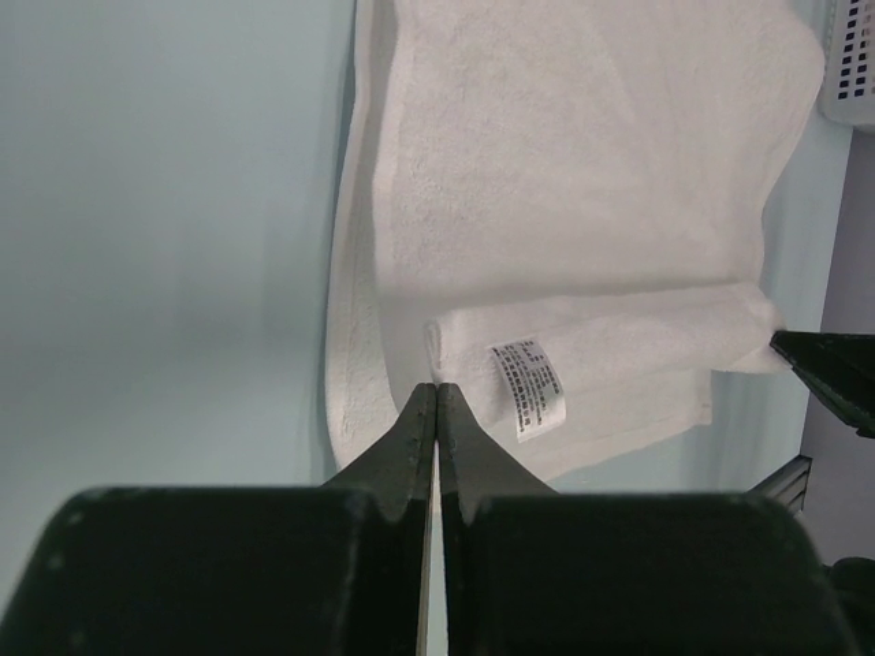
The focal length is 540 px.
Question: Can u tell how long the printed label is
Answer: approximately 3.1 cm

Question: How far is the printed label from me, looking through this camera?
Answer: approximately 17.7 cm

